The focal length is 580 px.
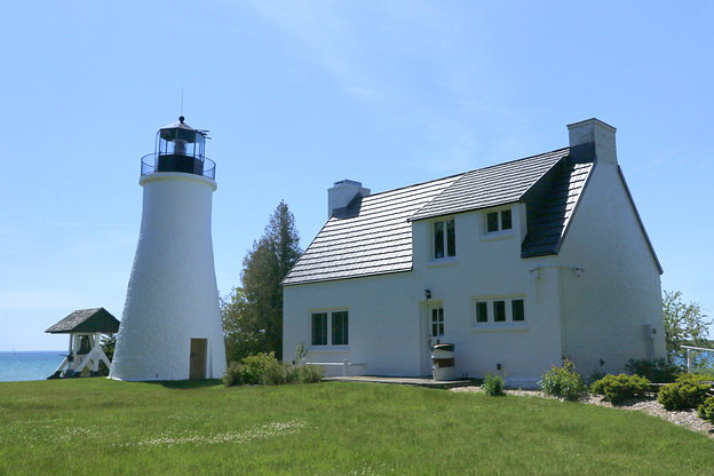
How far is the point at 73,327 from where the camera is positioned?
3245 centimetres

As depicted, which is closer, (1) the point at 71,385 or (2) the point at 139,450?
(2) the point at 139,450

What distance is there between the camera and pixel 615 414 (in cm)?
1137

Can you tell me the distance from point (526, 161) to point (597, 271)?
4.56 meters

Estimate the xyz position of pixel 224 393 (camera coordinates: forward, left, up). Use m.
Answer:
(18.12, 4.13, -4.85)

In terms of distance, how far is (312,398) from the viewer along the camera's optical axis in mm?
15107

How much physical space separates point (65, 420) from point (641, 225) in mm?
18978

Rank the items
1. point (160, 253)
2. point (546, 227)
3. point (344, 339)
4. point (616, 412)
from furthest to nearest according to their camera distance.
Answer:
point (160, 253), point (344, 339), point (546, 227), point (616, 412)

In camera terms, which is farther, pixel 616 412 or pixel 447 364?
pixel 447 364

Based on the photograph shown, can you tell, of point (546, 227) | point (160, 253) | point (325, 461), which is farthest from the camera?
point (160, 253)

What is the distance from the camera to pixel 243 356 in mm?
37055

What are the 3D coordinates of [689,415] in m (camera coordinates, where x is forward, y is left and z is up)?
(10.95, -6.29, -3.37)

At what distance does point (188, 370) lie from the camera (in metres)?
26.9

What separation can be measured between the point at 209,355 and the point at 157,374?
2603mm

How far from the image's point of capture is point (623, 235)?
19655 mm

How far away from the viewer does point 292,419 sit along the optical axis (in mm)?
11913

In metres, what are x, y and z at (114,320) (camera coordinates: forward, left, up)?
(34.08, 14.22, -4.88)

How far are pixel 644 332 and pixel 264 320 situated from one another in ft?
78.2

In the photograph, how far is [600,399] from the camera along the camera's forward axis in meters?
13.4

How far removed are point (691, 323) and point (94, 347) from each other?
99.8 ft

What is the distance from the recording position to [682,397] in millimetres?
11283

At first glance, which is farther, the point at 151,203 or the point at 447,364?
the point at 151,203

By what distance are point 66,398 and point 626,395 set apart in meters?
15.8
